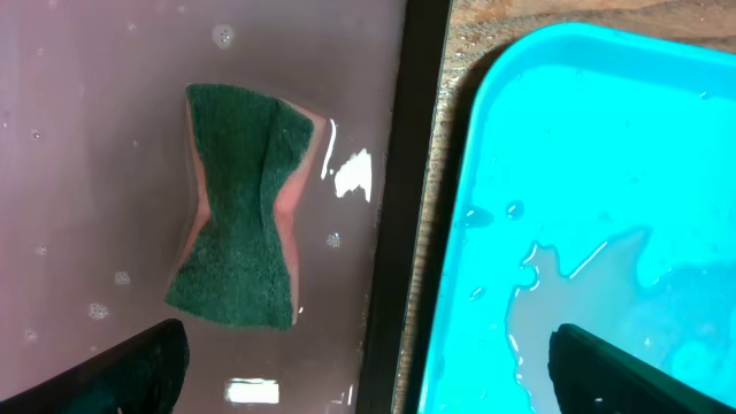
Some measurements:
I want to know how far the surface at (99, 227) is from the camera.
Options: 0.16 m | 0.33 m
0.16 m
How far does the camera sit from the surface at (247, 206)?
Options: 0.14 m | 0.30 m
0.14 m
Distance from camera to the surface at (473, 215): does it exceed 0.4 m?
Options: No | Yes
No
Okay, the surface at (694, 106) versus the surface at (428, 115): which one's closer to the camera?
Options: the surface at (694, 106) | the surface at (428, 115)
the surface at (428, 115)
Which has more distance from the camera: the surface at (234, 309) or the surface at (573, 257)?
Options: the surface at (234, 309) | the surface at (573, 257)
the surface at (573, 257)
